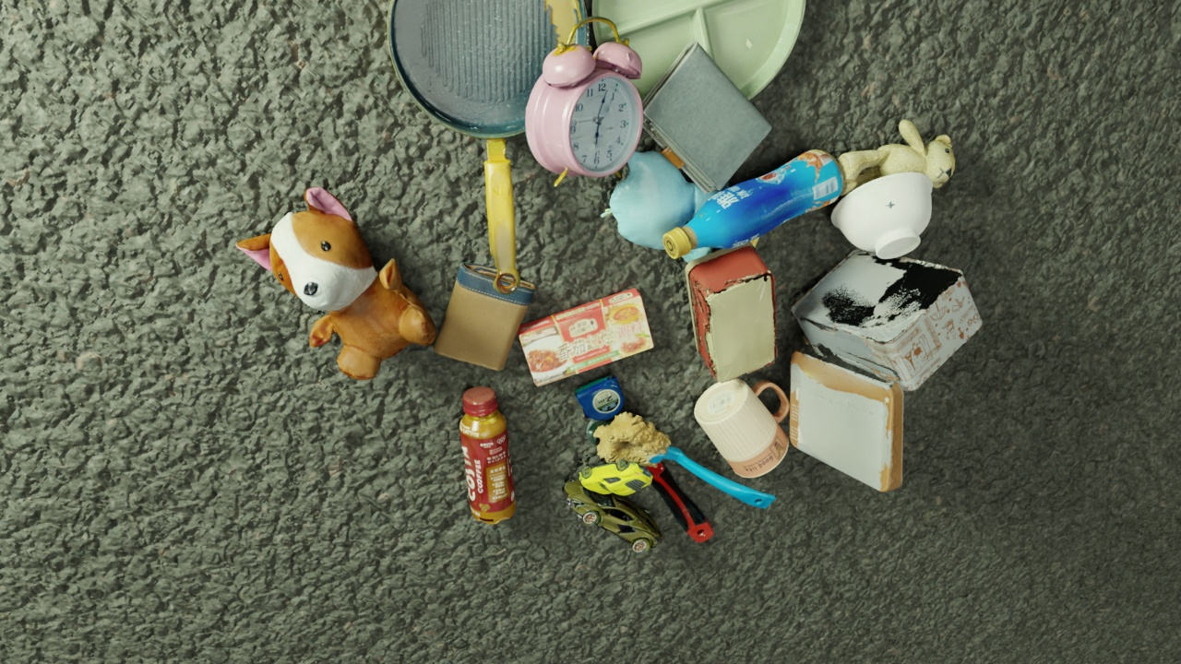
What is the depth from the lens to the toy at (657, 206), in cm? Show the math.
Opposite edges: (677, 167), (624, 238)
Physical size parallel to the image plane ≈ 9.9 cm
Size in pixels = √((677 − 624)² + (238 − 167)²) = 89 px
Focal length ≈ 850 px
Distance = focal length × physical size ÷ size in pixels = 850 × 9.9 ÷ 89 = 94.6 cm
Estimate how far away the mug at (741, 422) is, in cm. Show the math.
Opposite edges: (741, 379), (742, 476)
Physical size parallel to the image plane ≈ 12.6 cm
Size in pixels = √((742 − 741)² + (476 − 379)²) = 97 px
Distance = focal length × physical size ÷ size in pixels = 850 × 12.6 ÷ 97 = 110.4 cm
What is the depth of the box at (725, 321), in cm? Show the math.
Opposite edges: (720, 250), (739, 377)
Physical size parallel to the image plane ≈ 15.0 cm
Size in pixels = √((739 − 720)² + (377 − 250)²) = 128 px
Distance = focal length × physical size ÷ size in pixels = 850 × 15.0 ÷ 128 = 99.6 cm
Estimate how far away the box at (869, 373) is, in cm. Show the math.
Opposite edges: (920, 260), (819, 460)
Physical size parallel to the image plane ≈ 26.4 cm
Size in pixels = √((920 − 819)² + (460 − 260)²) = 224 px
Distance = focal length × physical size ÷ size in pixels = 850 × 26.4 ÷ 224 = 100.2 cm
